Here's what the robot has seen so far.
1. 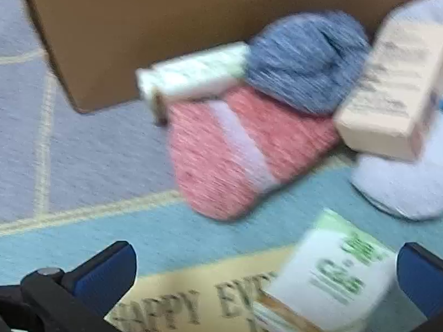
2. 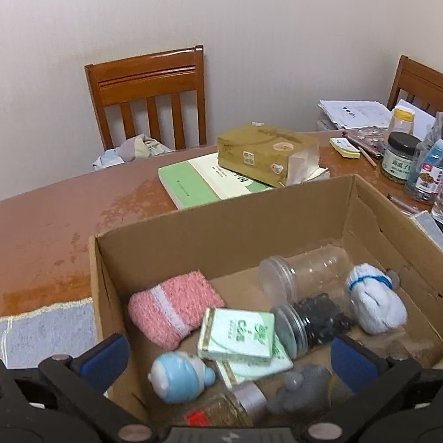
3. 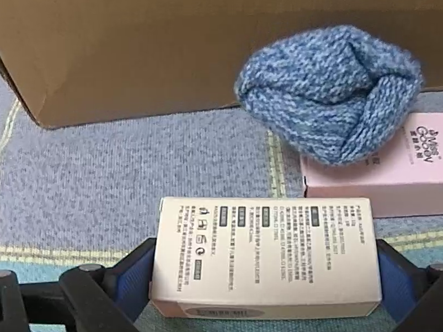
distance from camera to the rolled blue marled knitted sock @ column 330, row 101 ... 12.6 cm
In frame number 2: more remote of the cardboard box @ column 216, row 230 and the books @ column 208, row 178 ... The books
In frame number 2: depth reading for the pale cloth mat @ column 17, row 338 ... 30.4 cm
